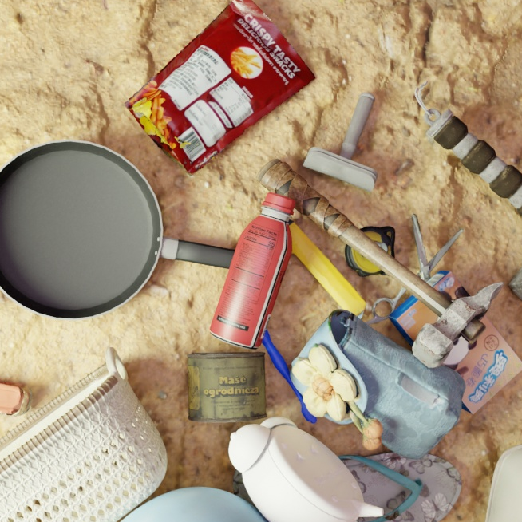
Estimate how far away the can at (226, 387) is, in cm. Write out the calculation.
Edge pixels: (187, 387), (264, 387)
Physical span across the line of sight: about 8.8 cm
Apparent span = 264 - 187 = 77 px
Focal length: about 730 px
Distance from the camera = focal length * physical span / apparent span = 730 * 8.8 / 77 = 83.4 cm
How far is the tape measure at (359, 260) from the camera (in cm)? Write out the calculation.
Edge pixels: (344, 251), (394, 251)
Physical span across the line of sight: about 6.1 cm
Apparent span = 394 - 344 = 50 px
Distance from the camera = focal length * physical span / apparent span = 730 * 6.1 / 50 = 89.1 cm
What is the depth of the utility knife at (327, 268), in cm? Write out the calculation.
Edge pixels: (290, 232), (362, 313)
Physical span across the line of sight: about 13.0 cm
Apparent span = sqrt((362 - 290)^2 + (313 - 232)^2) = 108 px
Distance from the camera = focal length * physical span / apparent span = 730 * 13.0 / 108 = 87.9 cm
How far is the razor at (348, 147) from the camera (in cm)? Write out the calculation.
Edge pixels: (367, 92), (367, 191)
Physical span across the line of sight: about 12.0 cm
Apparent span = 191 - 92 = 99 px
Distance from the camera = focal length * physical span / apparent span = 730 * 12.0 / 99 = 88.5 cm
